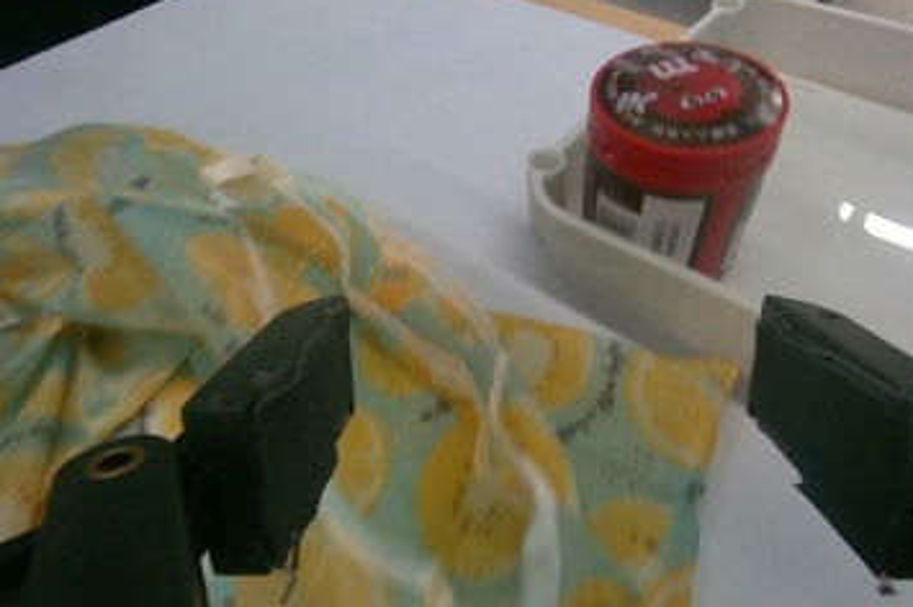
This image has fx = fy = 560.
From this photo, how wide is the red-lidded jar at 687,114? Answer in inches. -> 2.4 inches
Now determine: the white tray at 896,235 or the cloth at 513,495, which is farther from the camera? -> the white tray
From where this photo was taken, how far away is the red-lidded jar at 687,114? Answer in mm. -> 174 millimetres
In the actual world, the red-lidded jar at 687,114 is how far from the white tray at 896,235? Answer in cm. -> 13.3 centimetres
